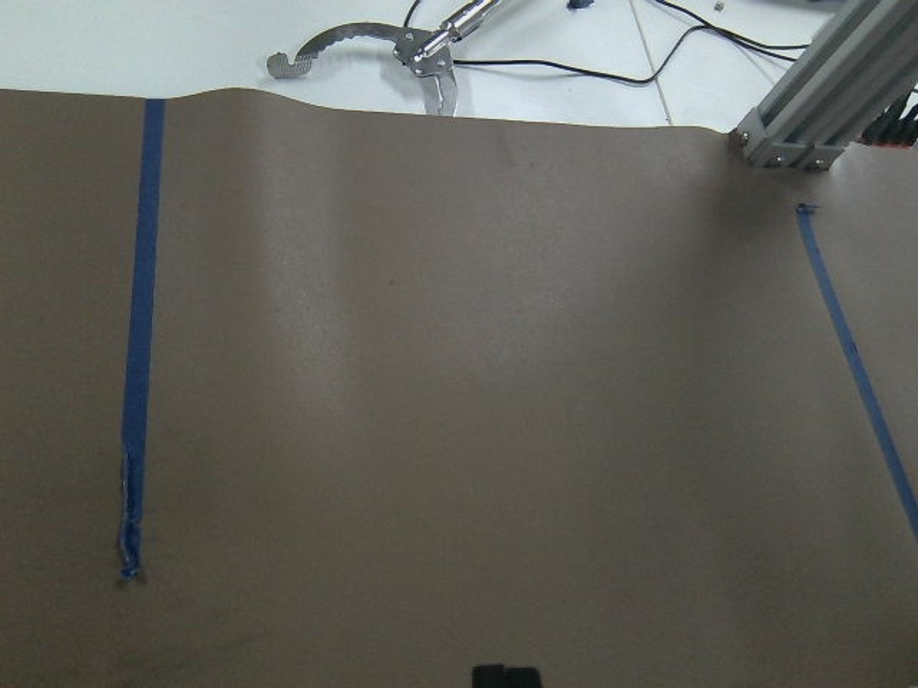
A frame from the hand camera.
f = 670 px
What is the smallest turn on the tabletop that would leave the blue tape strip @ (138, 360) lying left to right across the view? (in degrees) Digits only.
83
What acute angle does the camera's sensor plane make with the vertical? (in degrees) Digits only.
62
